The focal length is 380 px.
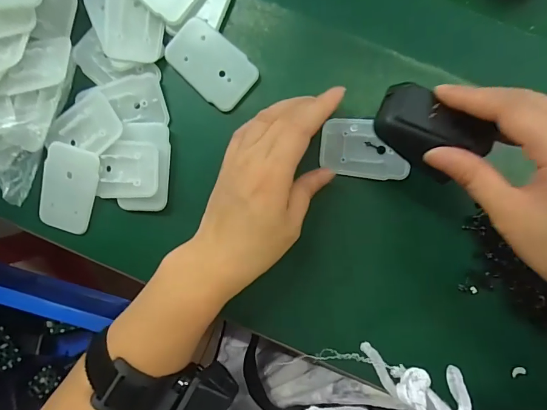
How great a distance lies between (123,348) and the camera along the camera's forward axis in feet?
0.795

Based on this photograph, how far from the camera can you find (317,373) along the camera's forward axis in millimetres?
325

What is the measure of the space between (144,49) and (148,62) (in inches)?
0.40

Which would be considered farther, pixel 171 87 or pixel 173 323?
pixel 171 87

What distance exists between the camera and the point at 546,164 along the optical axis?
181 millimetres

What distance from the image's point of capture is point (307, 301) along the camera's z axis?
0.312 metres

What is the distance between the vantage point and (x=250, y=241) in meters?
0.240

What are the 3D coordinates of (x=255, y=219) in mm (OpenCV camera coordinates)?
(-11, 9, 234)

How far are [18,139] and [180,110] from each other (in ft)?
0.409

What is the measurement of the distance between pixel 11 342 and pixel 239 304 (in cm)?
41.2

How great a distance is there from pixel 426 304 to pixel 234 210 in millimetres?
180

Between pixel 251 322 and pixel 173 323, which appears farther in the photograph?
pixel 251 322

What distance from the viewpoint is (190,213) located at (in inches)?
11.89

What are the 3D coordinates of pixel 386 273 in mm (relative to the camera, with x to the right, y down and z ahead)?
(93, 56, 310)

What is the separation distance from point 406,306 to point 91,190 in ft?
0.882

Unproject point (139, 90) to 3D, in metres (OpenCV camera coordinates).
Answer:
(-0.104, -0.090, 0.294)

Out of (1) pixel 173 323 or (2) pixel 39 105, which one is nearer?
(1) pixel 173 323

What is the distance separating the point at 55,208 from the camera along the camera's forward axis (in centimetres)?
30.0

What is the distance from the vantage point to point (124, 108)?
0.298 m

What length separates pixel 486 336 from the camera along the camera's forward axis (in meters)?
0.297

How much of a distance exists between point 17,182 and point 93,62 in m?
0.110
